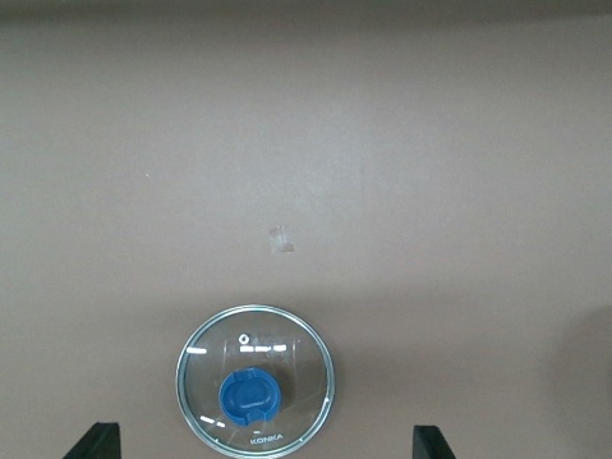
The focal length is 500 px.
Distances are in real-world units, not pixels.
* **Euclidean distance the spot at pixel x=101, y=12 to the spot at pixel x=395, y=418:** 543 millimetres.
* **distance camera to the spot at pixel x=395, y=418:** 537 millimetres.
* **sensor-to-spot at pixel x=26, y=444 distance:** 533 millimetres.
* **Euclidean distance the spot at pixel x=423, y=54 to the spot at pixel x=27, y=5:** 427 millimetres.
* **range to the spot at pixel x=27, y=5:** 531 millimetres.
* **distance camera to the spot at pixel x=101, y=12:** 532 millimetres.
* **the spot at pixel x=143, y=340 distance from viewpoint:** 534 millimetres.
